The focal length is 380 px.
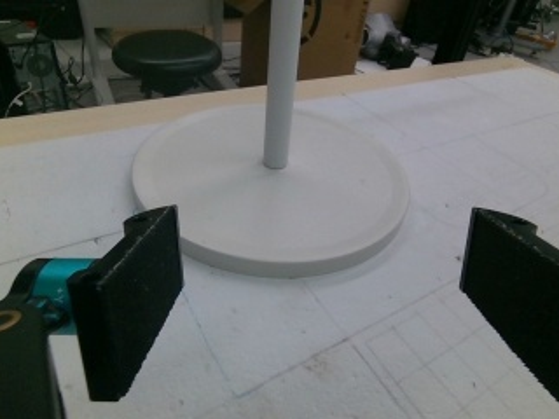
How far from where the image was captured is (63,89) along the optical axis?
1440 mm

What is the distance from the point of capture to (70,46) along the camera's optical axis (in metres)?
2.193

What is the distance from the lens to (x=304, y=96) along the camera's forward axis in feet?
1.415

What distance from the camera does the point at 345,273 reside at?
22.9cm

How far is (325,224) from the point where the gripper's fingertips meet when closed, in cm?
13.5

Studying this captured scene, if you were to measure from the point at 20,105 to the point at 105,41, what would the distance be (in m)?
1.173

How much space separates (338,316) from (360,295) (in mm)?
21

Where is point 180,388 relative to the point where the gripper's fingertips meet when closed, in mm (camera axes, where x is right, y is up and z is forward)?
(-55, -71, 53)

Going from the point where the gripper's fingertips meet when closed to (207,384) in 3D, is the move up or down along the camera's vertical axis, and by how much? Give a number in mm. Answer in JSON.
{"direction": "down", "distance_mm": 71}

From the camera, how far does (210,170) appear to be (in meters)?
0.279

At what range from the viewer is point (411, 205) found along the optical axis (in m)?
0.289

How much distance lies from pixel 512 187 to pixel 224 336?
0.915 feet

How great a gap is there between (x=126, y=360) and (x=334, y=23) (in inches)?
74.84

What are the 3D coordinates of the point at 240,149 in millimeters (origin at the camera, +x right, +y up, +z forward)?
(-32, 48, 306)

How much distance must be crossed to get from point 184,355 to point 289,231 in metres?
0.095

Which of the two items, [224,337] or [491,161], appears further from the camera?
[491,161]

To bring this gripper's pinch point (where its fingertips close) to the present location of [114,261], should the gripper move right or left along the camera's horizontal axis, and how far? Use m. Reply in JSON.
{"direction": "left", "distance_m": 0.043}

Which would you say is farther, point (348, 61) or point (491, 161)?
point (348, 61)

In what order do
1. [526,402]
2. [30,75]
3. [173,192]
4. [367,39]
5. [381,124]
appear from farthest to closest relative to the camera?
[367,39], [30,75], [381,124], [173,192], [526,402]

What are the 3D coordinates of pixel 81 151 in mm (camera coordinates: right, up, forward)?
(-155, 46, 298)

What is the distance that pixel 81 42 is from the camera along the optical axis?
7.336 ft

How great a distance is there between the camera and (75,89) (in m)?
1.757

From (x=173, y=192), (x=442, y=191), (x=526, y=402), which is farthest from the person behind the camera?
(x=442, y=191)

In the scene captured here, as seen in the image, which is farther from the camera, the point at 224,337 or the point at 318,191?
the point at 318,191

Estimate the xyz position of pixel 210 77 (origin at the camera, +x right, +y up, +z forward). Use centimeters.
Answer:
(-35.0, 67.0, 193.0)

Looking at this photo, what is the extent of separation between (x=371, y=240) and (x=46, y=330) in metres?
0.203

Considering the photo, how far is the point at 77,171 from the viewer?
27.8 centimetres
